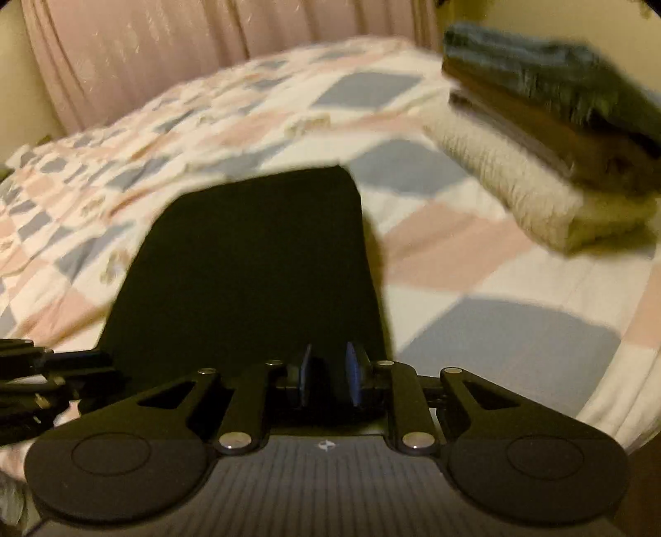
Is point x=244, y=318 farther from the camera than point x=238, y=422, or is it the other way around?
Point x=244, y=318
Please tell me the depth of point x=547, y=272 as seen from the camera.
Roughly 20.5 centimetres
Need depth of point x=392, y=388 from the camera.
Roughly 8.0 centimetres
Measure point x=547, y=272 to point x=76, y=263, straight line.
Roughly 60.1 centimetres
